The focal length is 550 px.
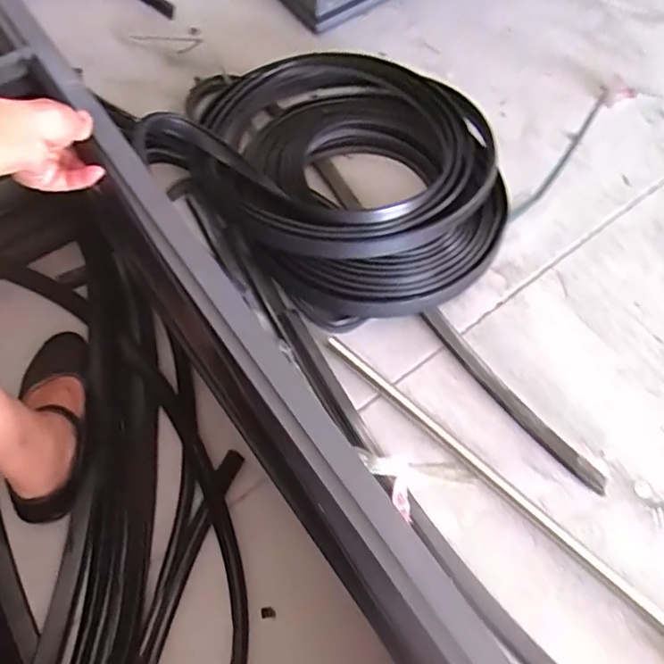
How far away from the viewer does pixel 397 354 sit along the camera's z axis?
80.9 centimetres

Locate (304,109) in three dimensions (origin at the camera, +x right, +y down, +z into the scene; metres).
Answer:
(-0.048, -0.390, 0.955)

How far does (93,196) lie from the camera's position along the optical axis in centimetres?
74.9

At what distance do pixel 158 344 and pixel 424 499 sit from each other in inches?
16.38

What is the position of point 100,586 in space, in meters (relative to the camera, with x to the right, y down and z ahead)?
(-0.292, 0.321, 0.687)

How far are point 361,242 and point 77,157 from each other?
15.14 inches

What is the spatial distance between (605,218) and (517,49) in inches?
14.86

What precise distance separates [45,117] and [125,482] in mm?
470

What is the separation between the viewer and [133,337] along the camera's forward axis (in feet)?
2.536

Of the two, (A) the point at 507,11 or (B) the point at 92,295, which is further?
(A) the point at 507,11

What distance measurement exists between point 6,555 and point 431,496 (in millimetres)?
553

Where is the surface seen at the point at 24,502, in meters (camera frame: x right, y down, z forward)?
(-0.375, 0.207, 0.664)

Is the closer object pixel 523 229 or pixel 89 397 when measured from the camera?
pixel 89 397

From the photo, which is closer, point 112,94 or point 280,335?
point 280,335

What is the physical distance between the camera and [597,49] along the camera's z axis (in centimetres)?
107.0

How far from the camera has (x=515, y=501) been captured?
2.458 feet

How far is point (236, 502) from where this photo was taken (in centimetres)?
72.5

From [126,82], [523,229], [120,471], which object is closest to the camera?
[120,471]

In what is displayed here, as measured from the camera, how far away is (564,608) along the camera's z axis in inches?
27.03

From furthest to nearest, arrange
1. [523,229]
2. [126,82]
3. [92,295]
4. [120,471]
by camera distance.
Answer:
[126,82] → [523,229] → [92,295] → [120,471]

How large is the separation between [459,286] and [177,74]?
2.223ft

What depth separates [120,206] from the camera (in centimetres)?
77.9

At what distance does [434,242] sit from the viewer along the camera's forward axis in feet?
2.721
